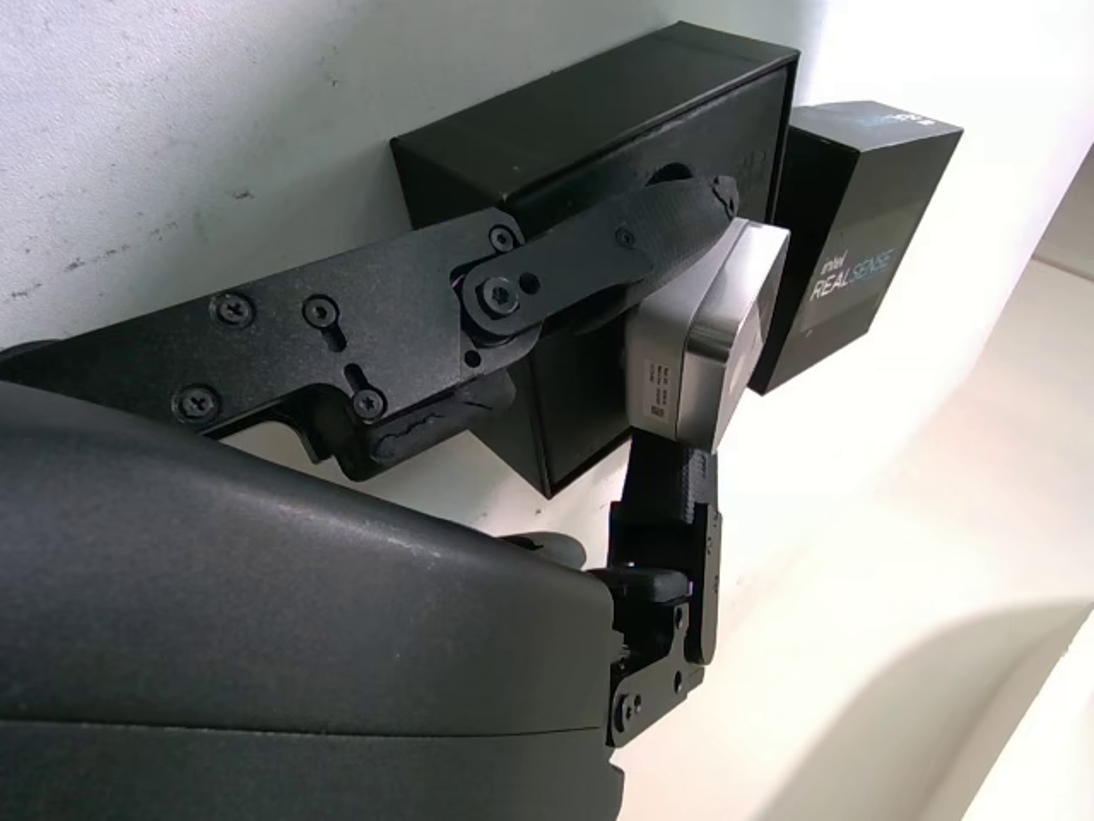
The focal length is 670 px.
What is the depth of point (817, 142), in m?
0.211
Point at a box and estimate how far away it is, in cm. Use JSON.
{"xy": [864, 166], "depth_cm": 21.2}
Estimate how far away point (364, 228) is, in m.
0.146
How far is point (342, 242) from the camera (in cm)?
14.4
